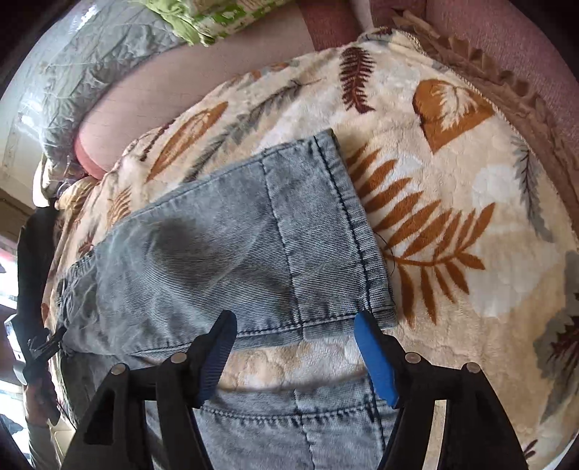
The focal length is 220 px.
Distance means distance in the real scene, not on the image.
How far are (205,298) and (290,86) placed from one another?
0.28 m

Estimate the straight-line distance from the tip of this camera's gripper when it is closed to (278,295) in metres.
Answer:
0.03

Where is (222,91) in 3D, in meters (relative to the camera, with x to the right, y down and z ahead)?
(-0.132, -0.304, 0.315)

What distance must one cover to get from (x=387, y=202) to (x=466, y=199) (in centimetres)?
7.1

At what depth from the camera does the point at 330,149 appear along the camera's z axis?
16.5 centimetres

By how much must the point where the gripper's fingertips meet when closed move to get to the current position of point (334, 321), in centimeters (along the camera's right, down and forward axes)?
(2.5, 0.6, 0.7)

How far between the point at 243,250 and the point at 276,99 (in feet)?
0.67

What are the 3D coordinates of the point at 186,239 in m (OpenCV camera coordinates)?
(-0.097, -0.014, 0.185)

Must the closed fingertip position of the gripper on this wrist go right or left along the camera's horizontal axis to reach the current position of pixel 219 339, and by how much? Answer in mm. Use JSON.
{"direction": "left", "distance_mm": 34}

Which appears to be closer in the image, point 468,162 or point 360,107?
point 468,162

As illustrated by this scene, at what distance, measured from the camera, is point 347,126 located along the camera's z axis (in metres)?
0.19

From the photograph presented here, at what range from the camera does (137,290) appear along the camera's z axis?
185mm

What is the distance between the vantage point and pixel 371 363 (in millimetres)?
87

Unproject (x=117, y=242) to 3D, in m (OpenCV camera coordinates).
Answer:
(-0.226, -0.016, 0.220)

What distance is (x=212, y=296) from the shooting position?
0.535ft

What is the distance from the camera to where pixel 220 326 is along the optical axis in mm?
99

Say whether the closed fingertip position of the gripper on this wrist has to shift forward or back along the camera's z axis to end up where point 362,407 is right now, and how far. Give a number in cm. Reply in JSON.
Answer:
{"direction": "back", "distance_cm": 2.2}

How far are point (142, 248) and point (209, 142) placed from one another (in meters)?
0.16

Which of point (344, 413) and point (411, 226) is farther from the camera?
point (411, 226)

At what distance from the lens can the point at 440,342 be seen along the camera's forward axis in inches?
4.45

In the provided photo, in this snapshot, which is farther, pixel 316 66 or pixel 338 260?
pixel 316 66

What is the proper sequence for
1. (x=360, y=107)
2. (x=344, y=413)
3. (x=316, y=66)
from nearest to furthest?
(x=344, y=413) < (x=360, y=107) < (x=316, y=66)

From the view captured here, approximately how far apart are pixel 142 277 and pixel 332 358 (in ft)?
0.62

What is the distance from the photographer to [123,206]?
27.7 cm

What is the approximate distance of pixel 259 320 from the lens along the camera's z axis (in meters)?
0.15

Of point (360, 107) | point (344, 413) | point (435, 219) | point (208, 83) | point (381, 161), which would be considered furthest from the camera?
point (208, 83)

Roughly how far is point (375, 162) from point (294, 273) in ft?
0.38
